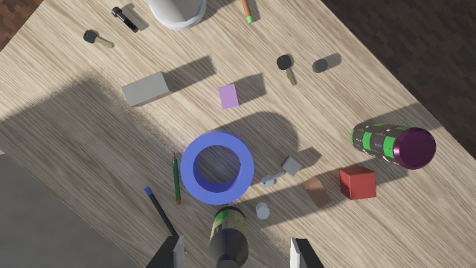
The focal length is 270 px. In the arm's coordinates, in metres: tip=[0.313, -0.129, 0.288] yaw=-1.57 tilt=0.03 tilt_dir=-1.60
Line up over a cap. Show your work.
Cap: pixel (262, 211)
Going straight down, the gripper lands at: (235, 153)
Error right in the image ≈ 0.045 m
Error up in the image ≈ -0.094 m
Image right, in the arm's axes = (cos(yaw), sin(yaw)) = (cos(-1.57), sin(-1.57)) = (0.001, -1.000)
Image up, in the arm's axes = (-sin(yaw), cos(yaw)) = (1.000, 0.001)
Move = error right × image right + error up × image up = 0.045 × (0.001, -1.000) + (-0.094) × (1.000, 0.001) = (-0.094, -0.045) m
New position = tip + move = (0.313, -0.129) + (-0.094, -0.045) = (0.219, -0.174) m
Distance to move = √((-0.094)² + (-0.045)²) = 0.104 m
Lined up before moving (within 0.02 m)? 0.104 ≥ 0.02, so no
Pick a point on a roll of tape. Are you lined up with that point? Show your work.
Roll of tape: pixel (209, 187)
Going straight down, the gripper lands at: (235, 153)
Error right in the image ≈ -0.043 m
Error up in the image ≈ -0.051 m
Image right, in the arm's axes = (cos(yaw), sin(yaw)) = (cos(-1.57), sin(-1.57)) = (0.001, -1.000)
Image up, in the arm's axes = (-sin(yaw), cos(yaw)) = (1.000, 0.001)
Move = error right × image right + error up × image up = -0.043 × (0.001, -1.000) + (-0.051) × (1.000, 0.001) = (-0.051, 0.043) m
New position = tip + move = (0.313, -0.129) + (-0.051, 0.043) = (0.262, -0.086) m
Distance to move = √((-0.051)² + 0.043²) = 0.067 m
Lined up (within 0.02 m)? 0.067 ≥ 0.02, so no
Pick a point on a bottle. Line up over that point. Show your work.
Bottle: pixel (228, 239)
Going straight down, the gripper lands at: (235, 153)
Error right in the image ≈ -0.009 m
Error up in the image ≈ -0.099 m
Image right, in the arm's axes = (cos(yaw), sin(yaw)) = (cos(-1.57), sin(-1.57)) = (0.001, -1.000)
Image up, in the arm's axes = (-sin(yaw), cos(yaw)) = (1.000, 0.001)
Move = error right × image right + error up × image up = -0.009 × (0.001, -1.000) + (-0.099) × (1.000, 0.001) = (-0.099, 0.009) m
New position = tip + move = (0.313, -0.129) + (-0.099, 0.009) = (0.214, -0.120) m
Distance to move = √((-0.099)² + 0.009²) = 0.099 m
Lined up before moving (within 0.02 m)? 0.099 ≥ 0.02, so no
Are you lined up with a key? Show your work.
Key: pixel (270, 179)
Going straight down, the gripper lands at: (235, 153)
Error right in the image ≈ 0.060 m
Error up in the image ≈ -0.045 m
Image right, in the arm's axes = (cos(yaw), sin(yaw)) = (cos(-1.57), sin(-1.57)) = (0.001, -1.000)
Image up, in the arm's axes = (-sin(yaw), cos(yaw)) = (1.000, 0.001)
Move = error right × image right + error up × image up = 0.060 × (0.001, -1.000) + (-0.045) × (1.000, 0.001) = (-0.045, -0.060) m
New position = tip + move = (0.313, -0.129) + (-0.045, -0.060) = (0.268, -0.189) m
Distance to move = √((-0.045)² + (-0.060)²) = 0.075 m
Lined up (within 0.02 m)? 0.075 ≥ 0.02, so no
